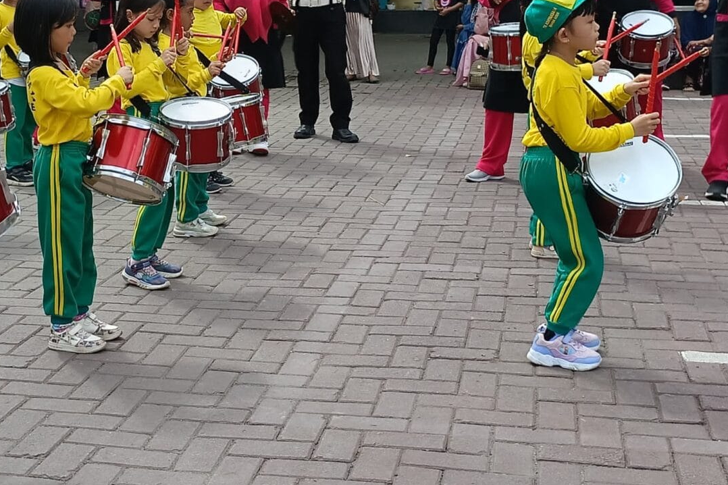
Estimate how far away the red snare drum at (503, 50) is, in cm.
781.6
